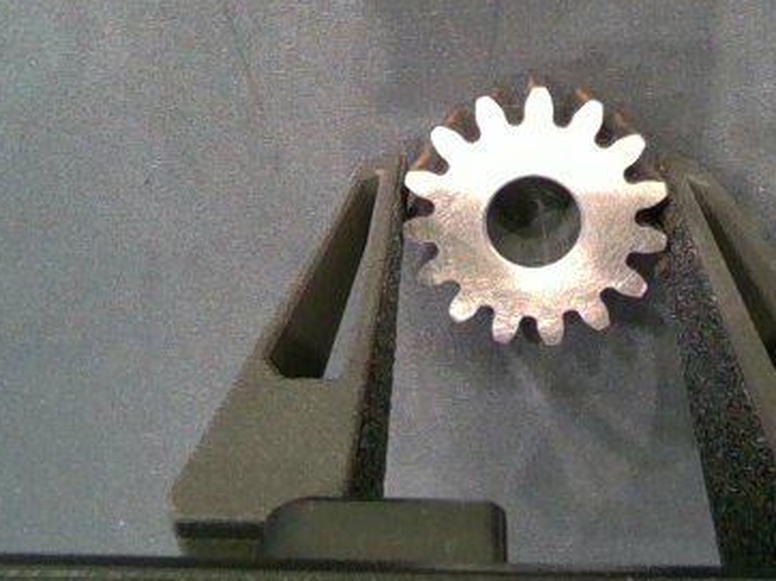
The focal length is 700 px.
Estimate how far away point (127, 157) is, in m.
0.14
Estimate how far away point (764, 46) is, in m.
0.12
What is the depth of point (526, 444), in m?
0.15
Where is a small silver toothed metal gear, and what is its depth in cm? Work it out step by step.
Position in the image: (539, 170)
Opposite edges: (535, 86), (535, 320)
Apparent span = 320 - 86 = 234 px
Physical span ~ 3.9 cm
Depth = focal length * physical span / apparent span = 700 * 3.9 / 234 = 11.7 cm
